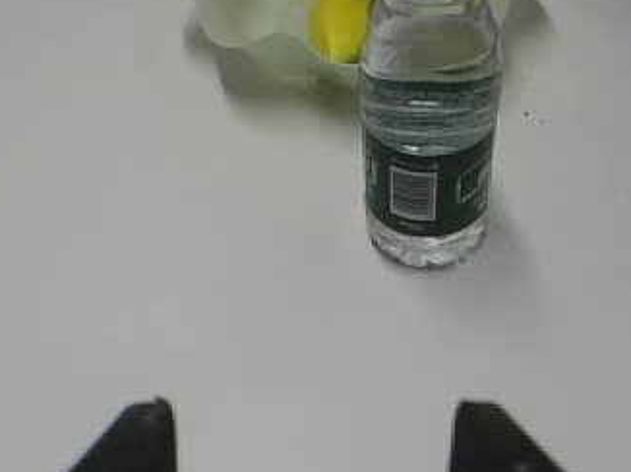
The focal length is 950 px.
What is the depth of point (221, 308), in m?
0.446
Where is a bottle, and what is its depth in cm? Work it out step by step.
Pixel: (428, 115)
Opposite edges: (360, 79), (500, 79)
Apparent size = 500 − 360 = 140 px
Physical size ≈ 5.6 cm
Depth = focal length × physical size ÷ apparent size = 950 × 5.6 ÷ 140 = 38.0 cm
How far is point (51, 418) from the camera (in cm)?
41.3
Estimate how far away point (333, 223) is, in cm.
47.6
